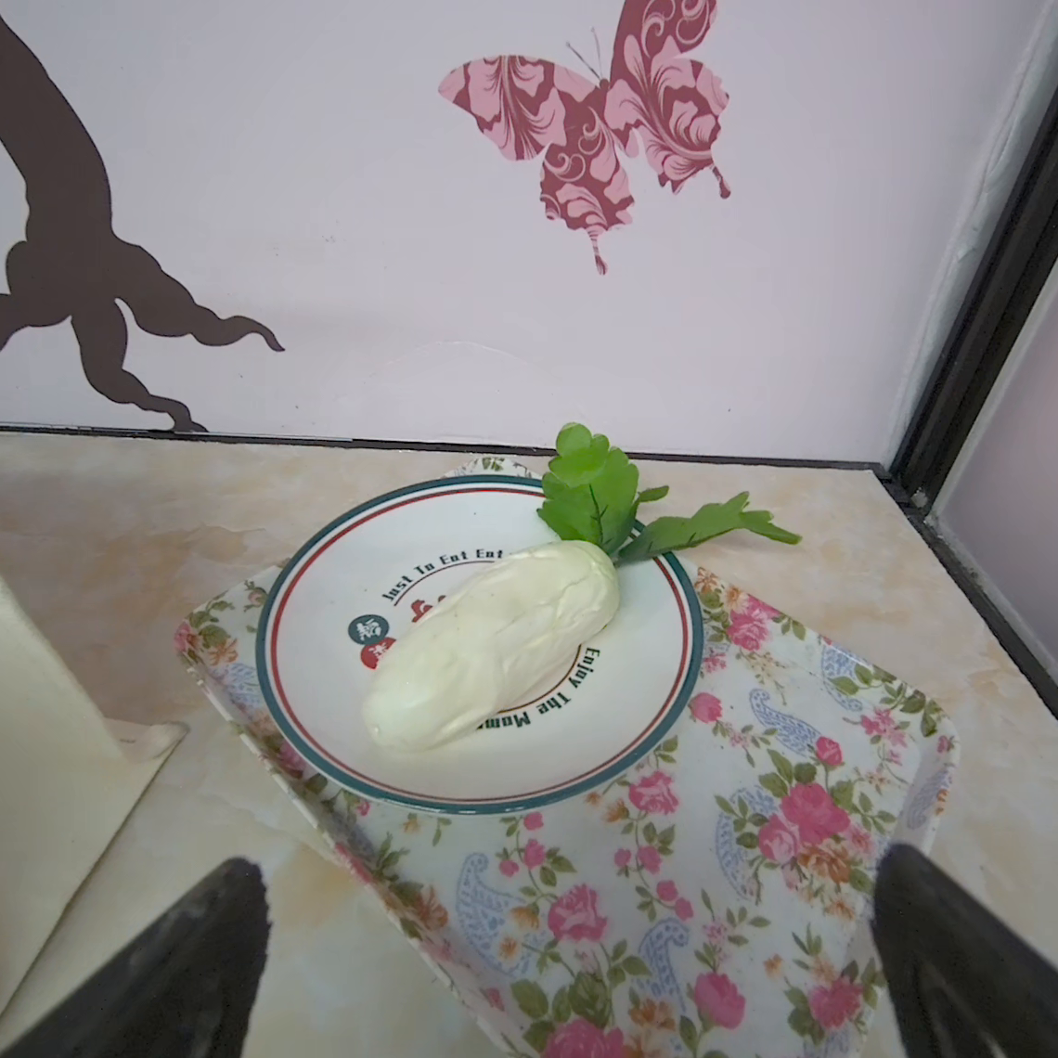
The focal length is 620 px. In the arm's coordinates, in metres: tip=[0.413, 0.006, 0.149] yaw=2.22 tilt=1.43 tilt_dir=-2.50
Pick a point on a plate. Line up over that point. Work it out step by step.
Plate: at (317, 696)
Where the gripper would land: below the image
Gap right in the image ≈ -0.101 m
Gap up in the image ≈ 0.130 m
Image right, in the arm's axes = (cos(yaw), sin(yaw)) = (cos(2.22), sin(2.22)) = (-0.605, 0.797)
Image up, in the arm's axes = (-sin(yaw), cos(yaw)) = (-0.797, -0.605)
Move = gap right * image right + gap up * image up = -0.101 * (-0.605, 0.797) + 0.130 * (-0.797, -0.605) = (-0.043, -0.159) m
New position = tip + move = (0.413, 0.006) + (-0.043, -0.159) = (0.370, -0.153) m
Length of the move = sqrt((-0.043)^2 + (-0.159)^2) = 0.165 m
Lined up before the move (within 0.02 m)? 0.165 >= 0.02, so no
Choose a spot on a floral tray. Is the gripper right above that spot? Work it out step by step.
Floral tray: at (811, 819)
Where the gripper would land: below the image
Gap right in the image ≈ 0.105 m
Gap up in the image ≈ 0.101 m
Image right, in the arm's axes = (cos(yaw), sin(yaw)) = (cos(2.22), sin(2.22)) = (-0.605, 0.797)
Image up, in the arm's axes = (-sin(yaw), cos(yaw)) = (-0.797, -0.605)
Move = gap right * image right + gap up * image up = 0.105 * (-0.605, 0.797) + 0.101 * (-0.797, -0.605) = (-0.144, 0.023) m
New position = tip + move = (0.413, 0.006) + (-0.144, 0.023) = (0.269, 0.029) m
Length of the move = sqrt((-0.144)^2 + 0.023^2) = 0.146 m
Lined up (within 0.02 m)? 0.146 >= 0.02, so no
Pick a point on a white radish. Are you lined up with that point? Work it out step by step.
White radish: at (491, 657)
Where the gripper would land: below the image
Gap right in the image ≈ -0.028 m
Gap up in the image ≈ 0.128 m
Image right, in the arm's axes = (cos(yaw), sin(yaw)) = (cos(2.22), sin(2.22)) = (-0.605, 0.797)
Image up, in the arm's axes = (-sin(yaw), cos(yaw)) = (-0.797, -0.605)
Move = gap right * image right + gap up * image up = -0.028 * (-0.605, 0.797) + 0.128 * (-0.797, -0.605) = (-0.085, -0.100) m
New position = tip + move = (0.413, 0.006) + (-0.085, -0.100) = (0.328, -0.094) m
Length of the move = sqrt((-0.085)^2 + (-0.100)^2) = 0.131 m
Lined up (within 0.02 m)? 0.131 >= 0.02, so no
